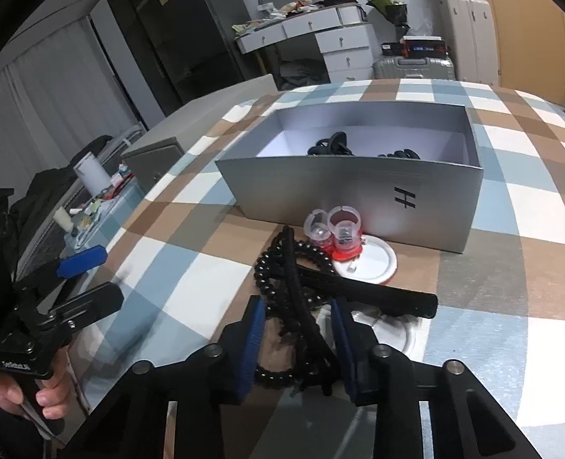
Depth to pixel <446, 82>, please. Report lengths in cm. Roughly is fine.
Estimated at 34 cm.
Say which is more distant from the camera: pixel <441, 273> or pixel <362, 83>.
I think pixel <362, 83>.
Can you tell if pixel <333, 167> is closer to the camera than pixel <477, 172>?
No.
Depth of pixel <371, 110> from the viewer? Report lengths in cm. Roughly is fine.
Looks like 18 cm.
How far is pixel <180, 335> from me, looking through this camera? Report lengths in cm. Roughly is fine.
Around 16 cm.
